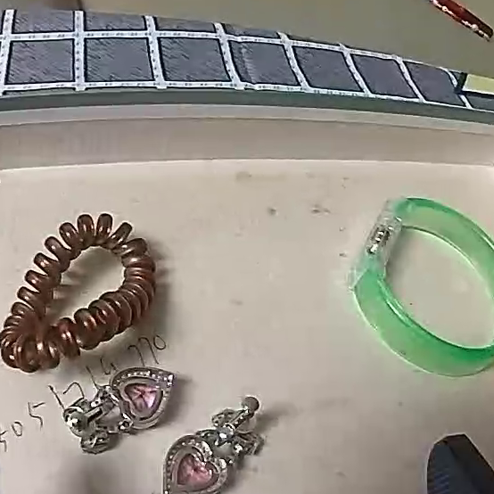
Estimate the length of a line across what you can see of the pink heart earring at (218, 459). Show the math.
Real size ≈ 1.6 cm
Opposite edges: (199, 431), (230, 476)
Size in pixels = √((230 − 199)² + (476 − 431)²) = 55 px
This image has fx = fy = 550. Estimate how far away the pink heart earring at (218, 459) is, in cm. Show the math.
Depth = focal length × real size ÷ size in pixels = 550 × 1.6 ÷ 55 = 16.0 cm
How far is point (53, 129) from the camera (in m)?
0.192
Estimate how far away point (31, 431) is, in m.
0.147
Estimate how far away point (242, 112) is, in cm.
20.8
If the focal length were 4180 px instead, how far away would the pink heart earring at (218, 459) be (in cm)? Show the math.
Depth = focal length × real size ÷ size in pixels = 4180 × 1.6 ÷ 55 = 121.6 cm
